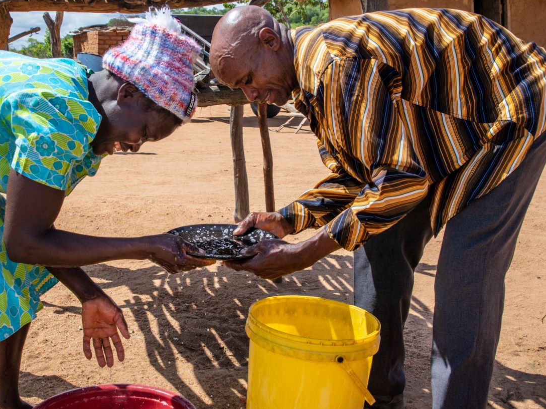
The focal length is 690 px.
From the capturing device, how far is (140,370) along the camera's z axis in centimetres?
313

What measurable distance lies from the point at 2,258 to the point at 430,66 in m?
1.34

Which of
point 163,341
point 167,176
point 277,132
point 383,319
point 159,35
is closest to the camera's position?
point 159,35

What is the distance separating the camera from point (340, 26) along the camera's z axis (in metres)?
2.05

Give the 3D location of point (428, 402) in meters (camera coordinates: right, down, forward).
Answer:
(0.64, 0.83, 3.01)

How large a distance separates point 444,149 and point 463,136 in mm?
65

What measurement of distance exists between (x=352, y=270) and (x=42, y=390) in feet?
7.23

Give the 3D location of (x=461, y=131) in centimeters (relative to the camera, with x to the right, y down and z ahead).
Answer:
(54, -21, 207)

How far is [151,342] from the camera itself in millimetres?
3382

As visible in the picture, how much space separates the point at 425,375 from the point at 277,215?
1.29m

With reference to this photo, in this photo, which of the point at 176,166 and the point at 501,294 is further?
the point at 176,166

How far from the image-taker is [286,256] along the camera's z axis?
2.18 m

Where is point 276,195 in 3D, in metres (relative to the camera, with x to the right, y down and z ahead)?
(0.02, -0.09, 6.44)

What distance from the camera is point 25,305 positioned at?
1.94 metres

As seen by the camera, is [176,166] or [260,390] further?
[176,166]

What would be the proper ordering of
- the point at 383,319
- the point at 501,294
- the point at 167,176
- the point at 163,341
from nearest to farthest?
the point at 501,294, the point at 383,319, the point at 163,341, the point at 167,176

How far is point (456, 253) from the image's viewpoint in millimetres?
2123

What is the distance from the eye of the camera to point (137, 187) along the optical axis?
22.0 feet

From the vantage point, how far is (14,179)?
1.67m

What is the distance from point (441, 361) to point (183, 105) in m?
1.12

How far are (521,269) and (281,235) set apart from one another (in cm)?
260

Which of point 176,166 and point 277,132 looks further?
point 277,132

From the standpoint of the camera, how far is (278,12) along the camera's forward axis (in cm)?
1403
